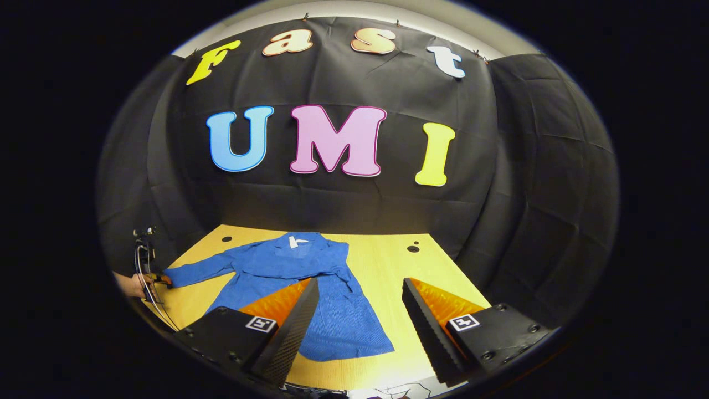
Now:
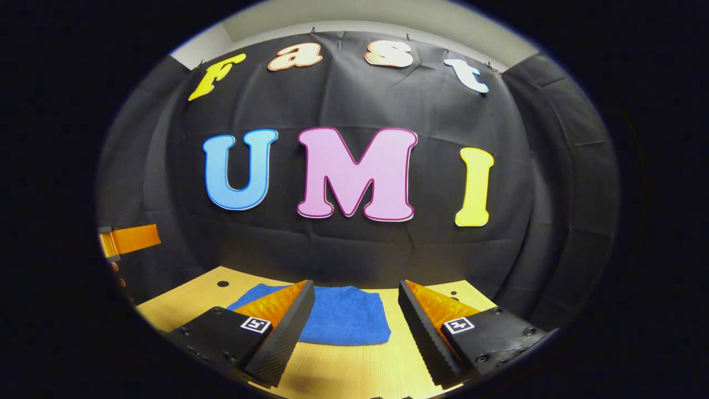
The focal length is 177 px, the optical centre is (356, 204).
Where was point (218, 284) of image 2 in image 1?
[223, 239]
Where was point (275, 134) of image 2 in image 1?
[271, 110]
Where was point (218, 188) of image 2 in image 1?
[222, 155]
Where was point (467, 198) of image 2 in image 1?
[426, 162]
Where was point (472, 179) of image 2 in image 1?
[432, 148]
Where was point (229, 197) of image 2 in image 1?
[232, 161]
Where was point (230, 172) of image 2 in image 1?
[232, 141]
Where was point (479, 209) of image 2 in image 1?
[437, 172]
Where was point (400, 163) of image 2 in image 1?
[371, 133]
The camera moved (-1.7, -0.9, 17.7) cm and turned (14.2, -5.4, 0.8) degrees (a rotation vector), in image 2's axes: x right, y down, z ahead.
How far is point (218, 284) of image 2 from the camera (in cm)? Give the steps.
Match in image 1: (223, 239)
Lens distortion: too large to triangulate
Estimated depth ≈ 46.9 cm
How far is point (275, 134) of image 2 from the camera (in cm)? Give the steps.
Match in image 1: (271, 110)
Lens distortion: too large to triangulate
Estimated depth ≈ 50.8 cm
